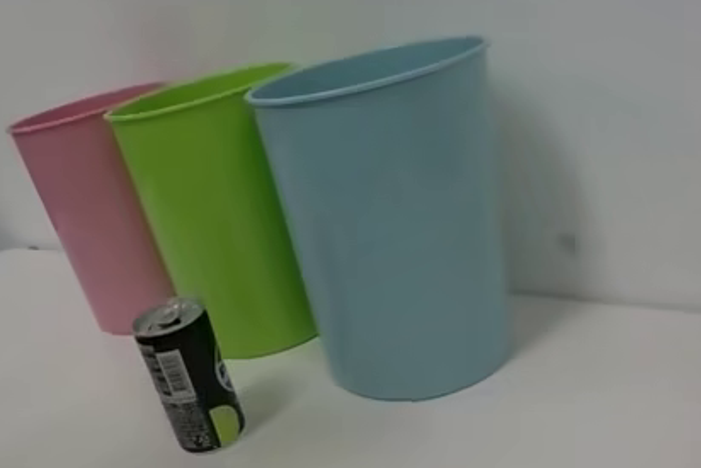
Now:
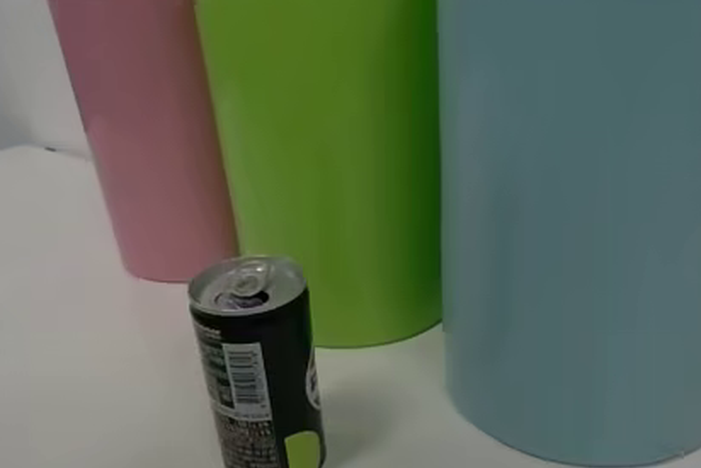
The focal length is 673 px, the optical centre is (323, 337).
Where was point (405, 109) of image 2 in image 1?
[266, 187]
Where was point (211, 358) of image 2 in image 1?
[152, 366]
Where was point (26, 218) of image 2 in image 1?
[20, 305]
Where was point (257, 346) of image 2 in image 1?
[177, 351]
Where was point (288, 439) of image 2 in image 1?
[212, 411]
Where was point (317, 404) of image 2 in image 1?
[229, 387]
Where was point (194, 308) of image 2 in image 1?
[137, 336]
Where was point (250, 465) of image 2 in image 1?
[191, 434]
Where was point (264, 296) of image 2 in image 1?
[178, 321]
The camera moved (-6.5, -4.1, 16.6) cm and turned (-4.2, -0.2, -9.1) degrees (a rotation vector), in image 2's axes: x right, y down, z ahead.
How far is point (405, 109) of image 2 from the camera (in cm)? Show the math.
Match in image 1: (266, 187)
Lens distortion: small
Corrected for the turn = (266, 187) rotated by (4.2, 0.2, 9.1) degrees = (296, 127)
Disparity in x = 296 − 405 = -109 px
Pixels from centre = 296 − 323 = -27 px
Depth = (focal length × move right − pixels from centre × move ahead) ÷ disparity = (673 × (-6.5) − (-27) × 16.6) ÷ (-109) = (-4374.5 − (-448.2)) ÷ (-109) = -3926.3 ÷ (-109) = 36.0 cm
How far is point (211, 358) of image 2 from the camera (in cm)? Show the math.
Match in image 1: (152, 366)
Lens distortion: small
Corrected for the turn = (152, 366) rotated by (4.2, 0.2, 9.1) degrees = (156, 290)
Disparity in y = 290 − 358 = -68 px
Pixels from centre = 290 − 337 = -47 px
Depth = (focal length × move down − pixels from centre × move ahead) ÷ disparity = (673 × (-4.1) − (-47) × 16.6) ÷ (-68) = (-2759.3 − (-780.2)) ÷ (-68) = -1979.1 ÷ (-68) = 29.1 cm
